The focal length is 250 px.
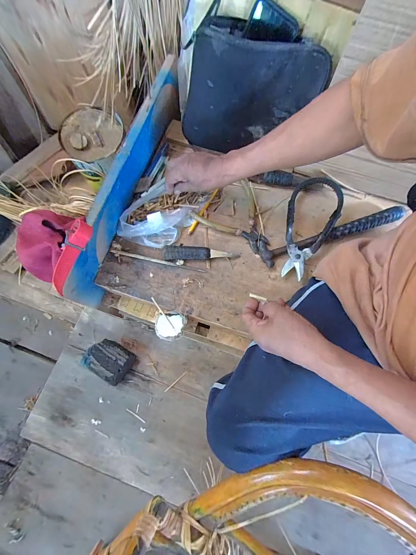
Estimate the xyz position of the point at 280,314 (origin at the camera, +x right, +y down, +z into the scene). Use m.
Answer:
(0.095, 0.049, 0.324)

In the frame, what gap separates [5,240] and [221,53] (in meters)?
0.81

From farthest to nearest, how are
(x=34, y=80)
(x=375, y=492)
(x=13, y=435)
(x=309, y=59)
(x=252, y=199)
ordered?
(x=34, y=80)
(x=13, y=435)
(x=252, y=199)
(x=309, y=59)
(x=375, y=492)

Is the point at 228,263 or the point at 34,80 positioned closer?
the point at 228,263

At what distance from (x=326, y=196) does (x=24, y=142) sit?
1054 mm

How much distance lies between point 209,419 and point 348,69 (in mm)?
584

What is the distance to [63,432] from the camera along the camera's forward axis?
655mm

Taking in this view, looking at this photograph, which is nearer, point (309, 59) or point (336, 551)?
point (309, 59)

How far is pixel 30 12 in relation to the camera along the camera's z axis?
1.866 feet

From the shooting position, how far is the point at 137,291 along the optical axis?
453mm

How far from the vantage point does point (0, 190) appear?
796 mm

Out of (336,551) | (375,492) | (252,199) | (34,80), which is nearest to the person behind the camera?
(375,492)

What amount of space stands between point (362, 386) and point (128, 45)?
0.78 metres

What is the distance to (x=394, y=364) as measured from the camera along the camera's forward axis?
0.29 metres

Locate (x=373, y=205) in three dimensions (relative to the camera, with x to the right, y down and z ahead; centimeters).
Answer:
(35.5, -15.4, 52.9)

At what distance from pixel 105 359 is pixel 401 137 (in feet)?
2.34

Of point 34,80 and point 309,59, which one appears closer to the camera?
point 309,59

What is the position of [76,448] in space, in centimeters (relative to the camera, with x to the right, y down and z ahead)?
(-34.4, 44.7, 64.4)

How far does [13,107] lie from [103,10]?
20.19 inches

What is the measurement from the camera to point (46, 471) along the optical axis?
2.054 feet

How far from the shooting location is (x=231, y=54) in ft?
1.22

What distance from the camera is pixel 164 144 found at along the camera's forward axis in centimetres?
53.9

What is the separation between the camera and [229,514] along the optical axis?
38.4cm
